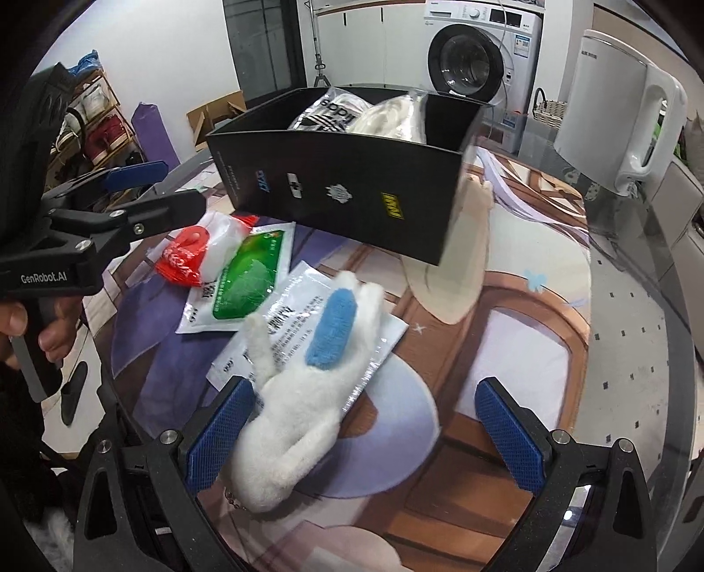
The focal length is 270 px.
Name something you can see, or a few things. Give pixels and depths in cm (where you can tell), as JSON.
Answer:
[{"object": "black box", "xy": [342, 188], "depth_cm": 14.0}, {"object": "red-and-white packet", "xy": [194, 250], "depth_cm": 14.1}, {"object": "white kettle", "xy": [616, 123]}, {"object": "green packet", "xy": [246, 277], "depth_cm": 15.3}, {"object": "clear printed bag", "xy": [304, 325]}]

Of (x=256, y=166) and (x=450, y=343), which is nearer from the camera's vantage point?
(x=450, y=343)

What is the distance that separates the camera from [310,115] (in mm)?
168

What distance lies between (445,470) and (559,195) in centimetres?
26.6

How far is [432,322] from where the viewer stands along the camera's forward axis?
0.451 feet

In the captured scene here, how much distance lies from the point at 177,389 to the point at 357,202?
14.8 cm

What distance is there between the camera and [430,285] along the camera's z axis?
150 mm

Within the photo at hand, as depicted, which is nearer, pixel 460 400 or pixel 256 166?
pixel 460 400

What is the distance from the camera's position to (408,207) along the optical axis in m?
0.13

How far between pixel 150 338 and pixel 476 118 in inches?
10.00

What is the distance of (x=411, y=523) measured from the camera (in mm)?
85

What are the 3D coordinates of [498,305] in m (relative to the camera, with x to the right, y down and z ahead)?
(0.076, 0.000, 0.141)

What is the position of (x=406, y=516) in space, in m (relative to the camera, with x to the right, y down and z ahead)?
(0.017, 0.090, 0.087)

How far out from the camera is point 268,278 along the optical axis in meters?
0.15

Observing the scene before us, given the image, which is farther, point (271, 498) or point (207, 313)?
point (207, 313)

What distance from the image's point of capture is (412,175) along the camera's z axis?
11.5 centimetres

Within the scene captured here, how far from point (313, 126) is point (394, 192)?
102mm

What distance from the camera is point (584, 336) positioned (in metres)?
0.12
